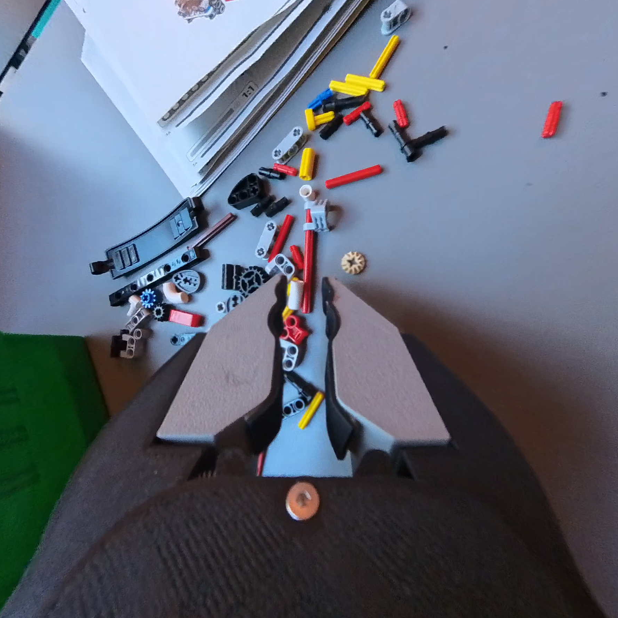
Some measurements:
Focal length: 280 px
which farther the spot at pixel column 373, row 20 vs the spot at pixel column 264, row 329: The spot at pixel column 373, row 20.
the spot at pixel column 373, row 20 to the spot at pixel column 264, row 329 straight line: 0.191 m.
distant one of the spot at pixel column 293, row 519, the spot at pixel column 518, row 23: The spot at pixel column 518, row 23.
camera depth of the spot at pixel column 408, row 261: 0.149 m.
